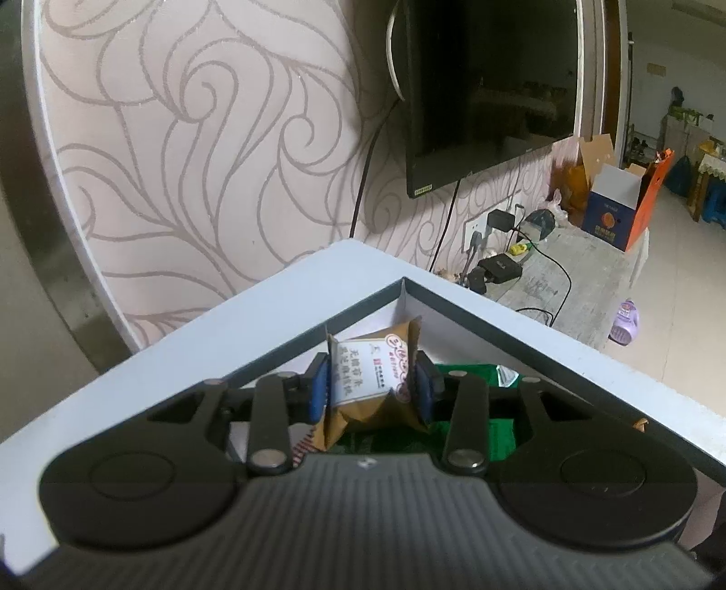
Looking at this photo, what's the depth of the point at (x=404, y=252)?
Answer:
693 millimeters
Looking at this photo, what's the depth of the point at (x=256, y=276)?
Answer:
479 millimeters
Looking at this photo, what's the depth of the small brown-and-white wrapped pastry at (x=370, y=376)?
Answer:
133 millimeters
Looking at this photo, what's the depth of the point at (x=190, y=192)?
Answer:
362 millimeters
